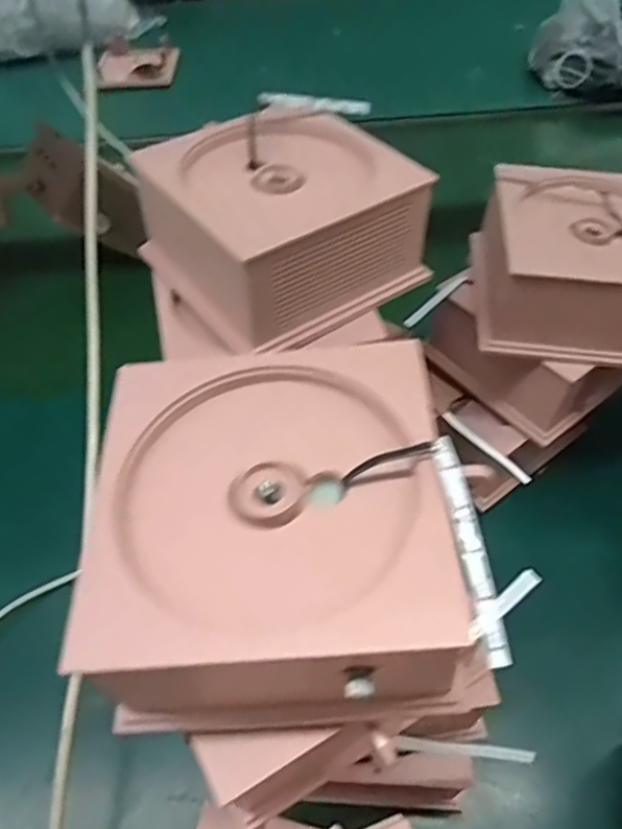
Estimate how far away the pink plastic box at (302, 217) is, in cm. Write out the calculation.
Edges: (136, 180), (436, 180)
Actual size: about 14.5 cm
Apparent size = 436 - 136 = 300 px
Focal length: about 630 px
Depth = focal length * actual size / apparent size = 630 * 14.5 / 300 = 30.4 cm
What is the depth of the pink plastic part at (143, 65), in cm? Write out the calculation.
Edges: (96, 70), (177, 67)
Actual size: about 11.1 cm
Apparent size = sqrt((177 - 96)^2 + (70 - 67)^2) = 81 px
Depth = focal length * actual size / apparent size = 630 * 11.1 / 81 = 86.3 cm
